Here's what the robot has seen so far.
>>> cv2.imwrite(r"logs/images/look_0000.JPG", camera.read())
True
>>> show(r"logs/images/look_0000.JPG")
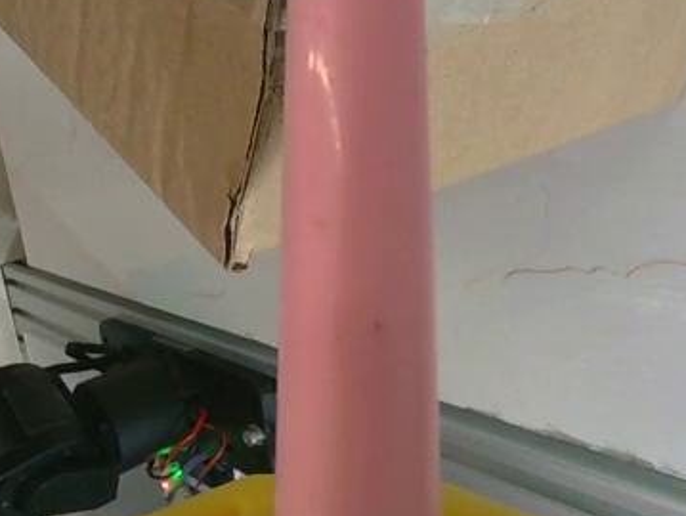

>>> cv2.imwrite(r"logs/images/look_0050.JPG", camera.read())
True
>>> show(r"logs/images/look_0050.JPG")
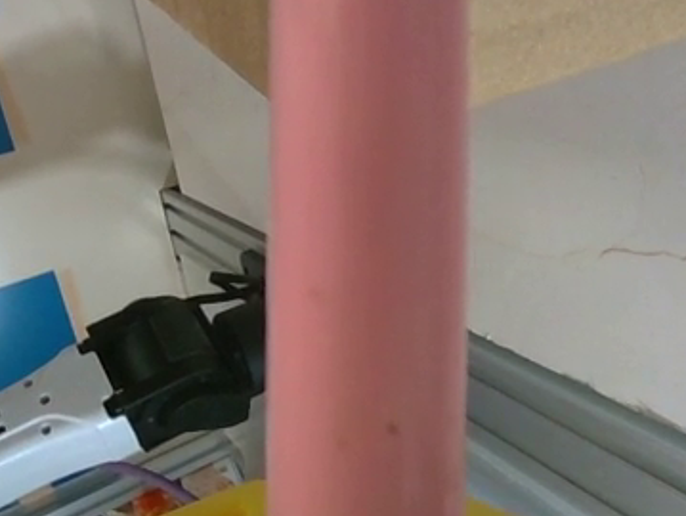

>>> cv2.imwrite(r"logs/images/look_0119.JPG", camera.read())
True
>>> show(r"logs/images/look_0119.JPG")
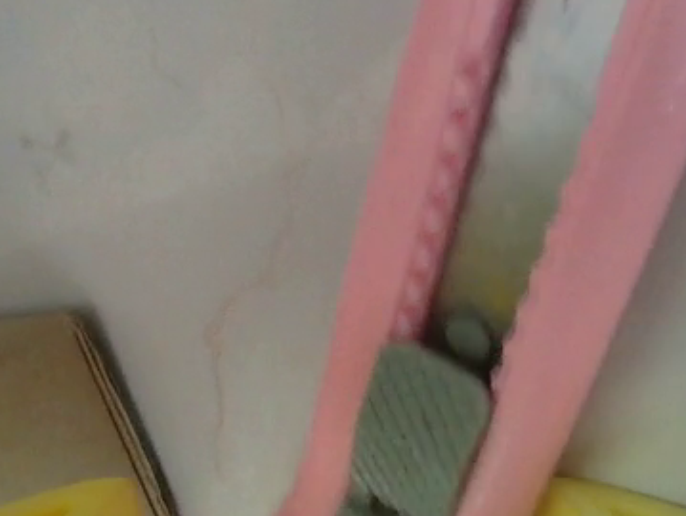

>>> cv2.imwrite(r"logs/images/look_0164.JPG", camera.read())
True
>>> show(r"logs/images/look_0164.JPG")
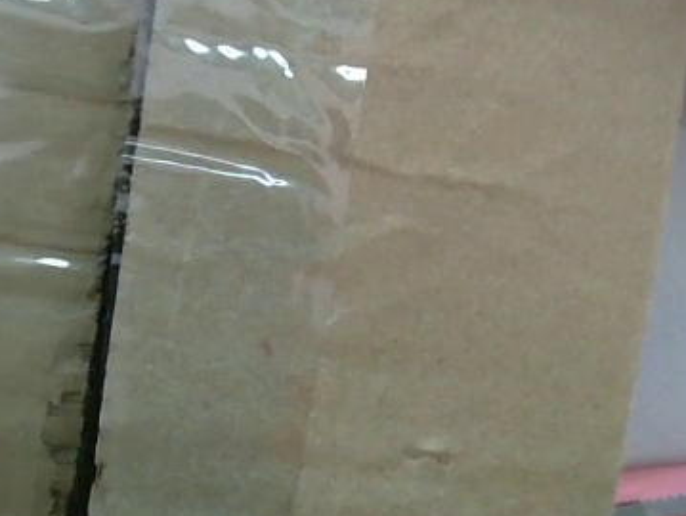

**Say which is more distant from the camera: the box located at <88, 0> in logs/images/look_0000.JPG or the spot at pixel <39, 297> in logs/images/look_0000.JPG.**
the spot at pixel <39, 297> in logs/images/look_0000.JPG

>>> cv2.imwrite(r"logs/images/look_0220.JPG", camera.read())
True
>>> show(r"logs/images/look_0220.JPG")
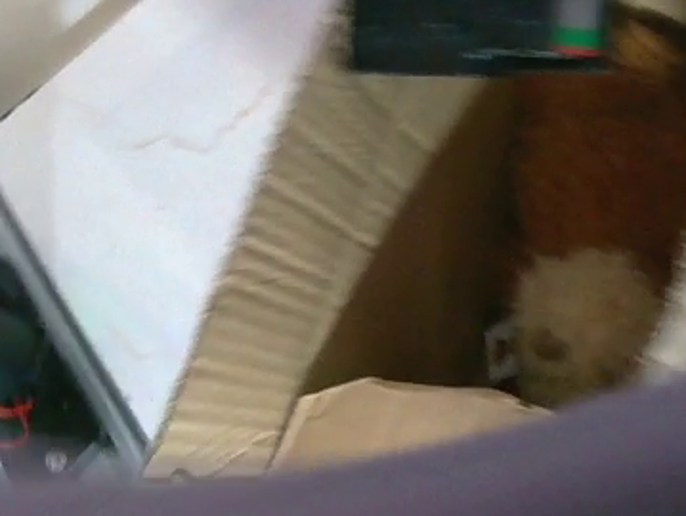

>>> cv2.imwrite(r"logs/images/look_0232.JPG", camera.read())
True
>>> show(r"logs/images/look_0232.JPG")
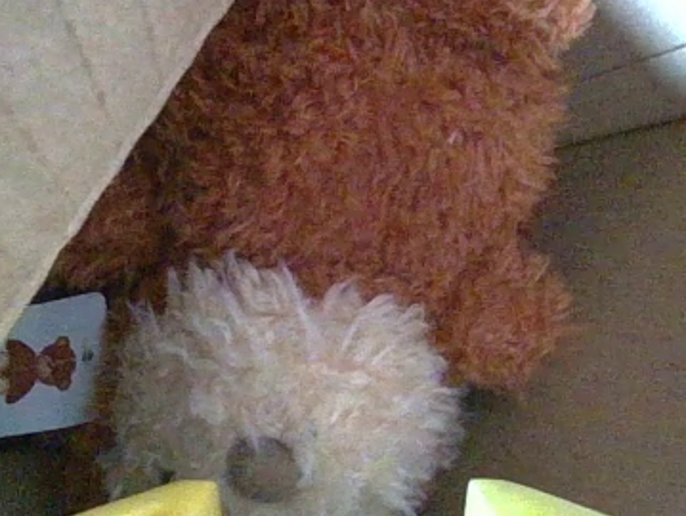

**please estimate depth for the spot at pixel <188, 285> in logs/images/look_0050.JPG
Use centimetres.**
81.1 centimetres

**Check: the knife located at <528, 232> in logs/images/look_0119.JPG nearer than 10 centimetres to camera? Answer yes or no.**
yes

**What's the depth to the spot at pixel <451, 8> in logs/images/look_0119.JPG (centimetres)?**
7.0 centimetres

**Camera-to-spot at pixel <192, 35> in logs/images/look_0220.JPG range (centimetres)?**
64.3 centimetres

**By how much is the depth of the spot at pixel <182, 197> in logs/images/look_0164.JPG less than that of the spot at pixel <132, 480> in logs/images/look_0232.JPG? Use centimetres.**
5.5 centimetres

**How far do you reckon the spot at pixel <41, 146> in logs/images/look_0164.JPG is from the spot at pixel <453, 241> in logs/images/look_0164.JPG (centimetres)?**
5.1 centimetres

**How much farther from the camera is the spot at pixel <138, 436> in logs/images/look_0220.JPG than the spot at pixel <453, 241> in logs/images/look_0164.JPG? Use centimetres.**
38.7 centimetres

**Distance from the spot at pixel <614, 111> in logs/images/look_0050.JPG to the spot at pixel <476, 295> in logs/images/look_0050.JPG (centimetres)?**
13.0 centimetres

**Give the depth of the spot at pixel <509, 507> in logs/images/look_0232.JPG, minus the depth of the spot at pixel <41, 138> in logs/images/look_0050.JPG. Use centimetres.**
-62.5 centimetres

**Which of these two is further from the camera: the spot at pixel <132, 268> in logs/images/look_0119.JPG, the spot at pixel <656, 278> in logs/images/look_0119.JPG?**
the spot at pixel <132, 268> in logs/images/look_0119.JPG

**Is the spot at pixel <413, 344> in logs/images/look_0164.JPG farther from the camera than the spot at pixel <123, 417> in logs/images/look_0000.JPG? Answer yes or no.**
no

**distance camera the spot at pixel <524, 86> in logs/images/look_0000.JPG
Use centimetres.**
14.0 centimetres

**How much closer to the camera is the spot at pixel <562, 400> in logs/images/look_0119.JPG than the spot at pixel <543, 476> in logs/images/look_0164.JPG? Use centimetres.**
2.4 centimetres

